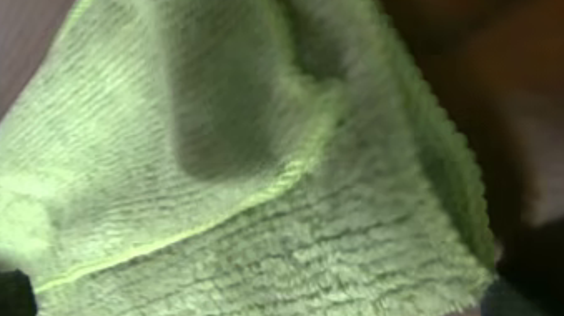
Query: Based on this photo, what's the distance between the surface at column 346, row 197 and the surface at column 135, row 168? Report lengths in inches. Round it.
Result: 3
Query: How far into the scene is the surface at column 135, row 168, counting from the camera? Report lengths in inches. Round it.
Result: 6
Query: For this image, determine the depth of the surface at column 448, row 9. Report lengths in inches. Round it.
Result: 4
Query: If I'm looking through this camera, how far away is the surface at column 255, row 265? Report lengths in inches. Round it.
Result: 5
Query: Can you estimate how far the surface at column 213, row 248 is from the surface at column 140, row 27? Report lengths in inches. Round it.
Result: 2
